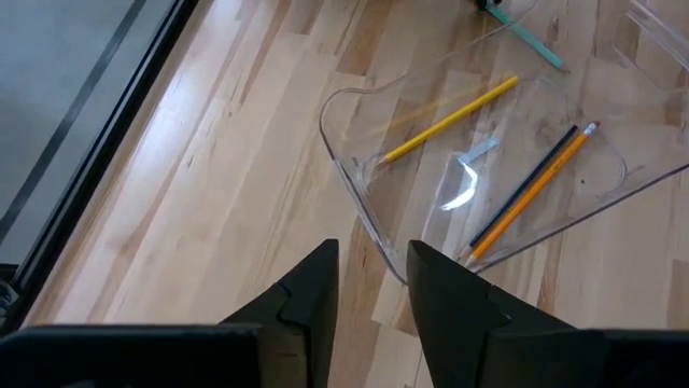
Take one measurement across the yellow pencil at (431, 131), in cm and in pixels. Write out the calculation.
True size ≈ 16.9 cm
Endpoints: (382, 162), (517, 78)
Apparent size = sqrt((517 - 382)^2 + (162 - 78)^2) = 159 px
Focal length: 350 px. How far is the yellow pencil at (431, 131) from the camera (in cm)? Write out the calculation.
Depth = focal length * true size / apparent size = 350 * 16.9 / 159 = 37.2 cm
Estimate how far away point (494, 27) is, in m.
0.395
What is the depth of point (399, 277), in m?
0.329
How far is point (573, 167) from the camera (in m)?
0.332
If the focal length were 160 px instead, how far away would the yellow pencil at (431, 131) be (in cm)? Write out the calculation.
Depth = focal length * true size / apparent size = 160 * 16.9 / 159 = 17.0 cm
